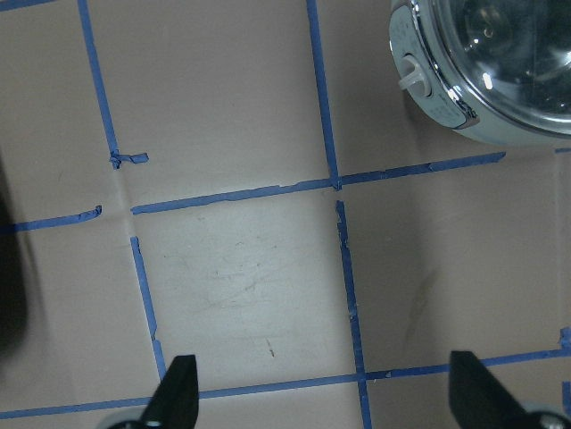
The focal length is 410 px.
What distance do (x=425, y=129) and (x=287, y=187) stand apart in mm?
160

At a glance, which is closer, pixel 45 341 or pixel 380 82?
pixel 380 82

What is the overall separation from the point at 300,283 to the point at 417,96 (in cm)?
23.9

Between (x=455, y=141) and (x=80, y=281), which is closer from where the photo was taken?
(x=455, y=141)

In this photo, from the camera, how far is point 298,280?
0.477 metres

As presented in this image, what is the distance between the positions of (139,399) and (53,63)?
1.331 ft

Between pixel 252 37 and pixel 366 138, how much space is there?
0.160m

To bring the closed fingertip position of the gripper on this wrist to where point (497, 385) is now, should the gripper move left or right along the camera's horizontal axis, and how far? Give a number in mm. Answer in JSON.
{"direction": "right", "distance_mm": 49}

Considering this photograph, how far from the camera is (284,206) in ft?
1.518

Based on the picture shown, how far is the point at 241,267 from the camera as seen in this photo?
0.477m

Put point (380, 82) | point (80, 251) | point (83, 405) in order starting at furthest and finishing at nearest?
point (83, 405) > point (80, 251) > point (380, 82)

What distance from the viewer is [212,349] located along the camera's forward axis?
497 mm

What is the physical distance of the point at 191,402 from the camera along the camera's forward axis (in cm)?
13.8

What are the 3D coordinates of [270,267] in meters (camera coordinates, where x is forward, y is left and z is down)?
(0.475, 0.021, 0.062)

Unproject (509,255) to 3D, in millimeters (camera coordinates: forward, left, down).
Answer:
(462, -247, 46)

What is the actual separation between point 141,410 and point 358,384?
271mm

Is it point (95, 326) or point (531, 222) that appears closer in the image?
point (531, 222)

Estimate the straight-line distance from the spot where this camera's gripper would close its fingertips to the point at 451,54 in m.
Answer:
0.255

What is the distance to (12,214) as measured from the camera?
477 mm

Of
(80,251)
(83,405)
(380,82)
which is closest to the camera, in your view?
(380,82)

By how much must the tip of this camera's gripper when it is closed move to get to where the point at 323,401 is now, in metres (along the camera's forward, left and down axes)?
(0.342, -0.030, 0.170)

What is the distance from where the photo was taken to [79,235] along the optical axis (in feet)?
1.569

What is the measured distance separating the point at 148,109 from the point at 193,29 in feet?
0.319

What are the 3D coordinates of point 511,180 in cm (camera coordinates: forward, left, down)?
(44.7, -24.1, -3.5)

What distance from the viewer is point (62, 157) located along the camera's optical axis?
463mm

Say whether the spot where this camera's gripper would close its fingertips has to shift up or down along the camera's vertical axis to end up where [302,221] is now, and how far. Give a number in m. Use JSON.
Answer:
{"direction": "up", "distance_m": 0.050}

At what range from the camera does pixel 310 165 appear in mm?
453
